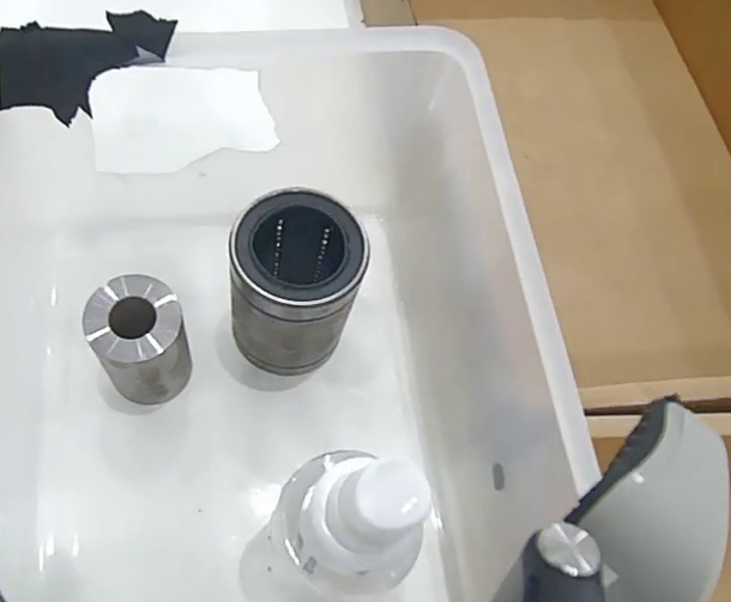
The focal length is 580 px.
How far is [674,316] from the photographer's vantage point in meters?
0.313

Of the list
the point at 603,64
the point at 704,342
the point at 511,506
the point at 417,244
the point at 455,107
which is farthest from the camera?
the point at 603,64

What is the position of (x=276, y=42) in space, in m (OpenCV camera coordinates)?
(-0.034, -0.095, 0.220)

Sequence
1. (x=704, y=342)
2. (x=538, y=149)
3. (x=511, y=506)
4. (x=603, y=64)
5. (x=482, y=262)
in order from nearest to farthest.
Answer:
(x=511, y=506) → (x=482, y=262) → (x=704, y=342) → (x=538, y=149) → (x=603, y=64)

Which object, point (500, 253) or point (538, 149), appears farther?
point (538, 149)

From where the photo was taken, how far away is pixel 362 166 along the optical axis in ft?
0.930

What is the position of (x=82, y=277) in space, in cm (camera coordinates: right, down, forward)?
(-14.0, -1.3, 26.8)

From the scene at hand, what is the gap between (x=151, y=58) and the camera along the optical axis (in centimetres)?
21.3

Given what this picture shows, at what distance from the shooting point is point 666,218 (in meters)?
0.343

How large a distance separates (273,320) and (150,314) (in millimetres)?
50

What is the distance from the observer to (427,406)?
0.867 feet

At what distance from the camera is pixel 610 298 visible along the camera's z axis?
0.312 meters

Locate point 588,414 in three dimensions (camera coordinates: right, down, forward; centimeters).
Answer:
(7.8, 4.1, 21.0)

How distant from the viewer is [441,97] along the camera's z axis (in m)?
0.248

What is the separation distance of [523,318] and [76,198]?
20.8 centimetres

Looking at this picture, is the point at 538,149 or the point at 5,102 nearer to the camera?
the point at 5,102

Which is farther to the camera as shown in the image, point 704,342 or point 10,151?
point 704,342

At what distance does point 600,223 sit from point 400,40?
0.533ft

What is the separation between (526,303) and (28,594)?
0.713 ft

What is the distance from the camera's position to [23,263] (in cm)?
26.3

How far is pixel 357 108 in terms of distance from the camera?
9.96 inches

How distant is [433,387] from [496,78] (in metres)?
0.208

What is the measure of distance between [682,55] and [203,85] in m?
0.330
